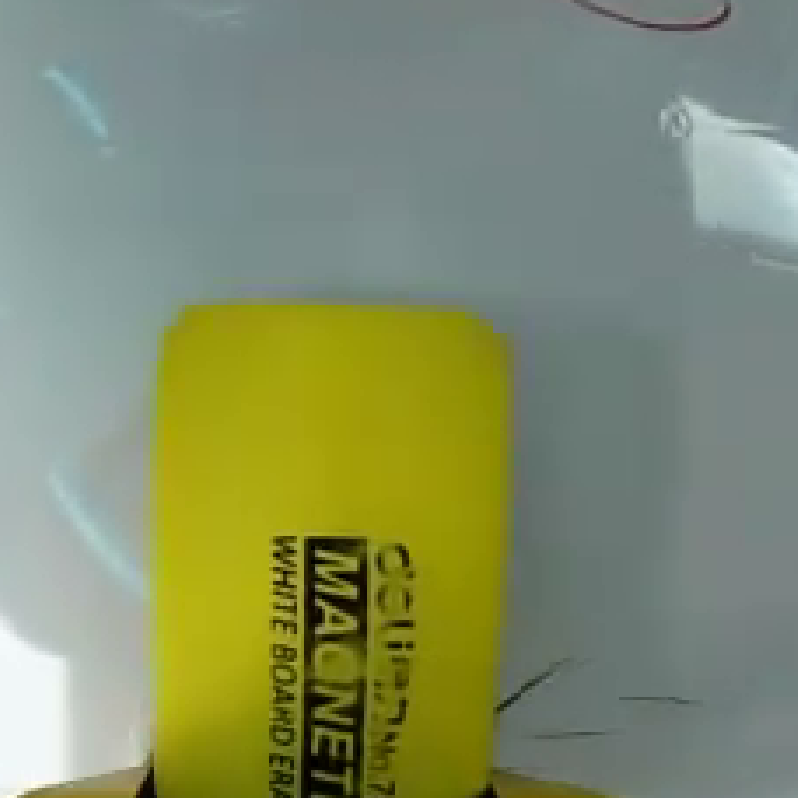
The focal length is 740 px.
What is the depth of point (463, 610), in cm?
9.0
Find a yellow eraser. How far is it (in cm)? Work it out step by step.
Position in the image: (334, 435)
Edge pixels: (156, 655), (496, 663)
Apparent size = √((496 − 156)² + (663 − 655)²) = 340 px
Real size ≈ 4.3 cm
Distance = focal length × real size / apparent size = 740 × 4.3 / 340 = 9.4 cm
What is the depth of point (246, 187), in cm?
13.1
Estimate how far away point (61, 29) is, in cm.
13.5
